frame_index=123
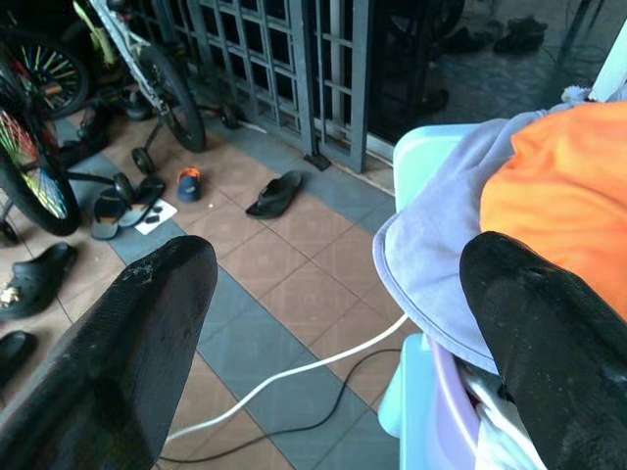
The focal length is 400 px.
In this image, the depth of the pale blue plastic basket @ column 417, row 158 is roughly 349mm.
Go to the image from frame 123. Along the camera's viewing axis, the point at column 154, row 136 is 1315mm out.
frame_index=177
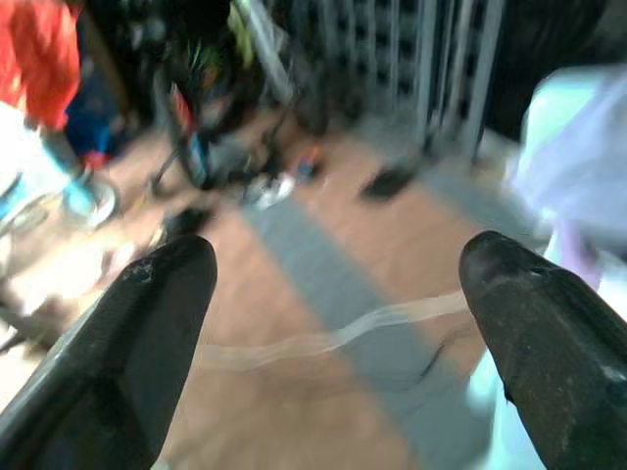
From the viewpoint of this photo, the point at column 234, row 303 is 980mm away.
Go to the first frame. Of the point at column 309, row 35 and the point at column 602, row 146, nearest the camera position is the point at column 602, row 146.
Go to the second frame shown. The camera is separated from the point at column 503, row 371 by 81mm.
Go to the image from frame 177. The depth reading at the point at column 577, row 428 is 61mm.
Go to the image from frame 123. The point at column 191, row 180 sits 1176mm from the camera.
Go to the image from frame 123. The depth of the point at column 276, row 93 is 1248mm.
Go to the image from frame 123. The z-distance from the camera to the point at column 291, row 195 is 1141mm.
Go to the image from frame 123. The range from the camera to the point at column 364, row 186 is 1172mm.
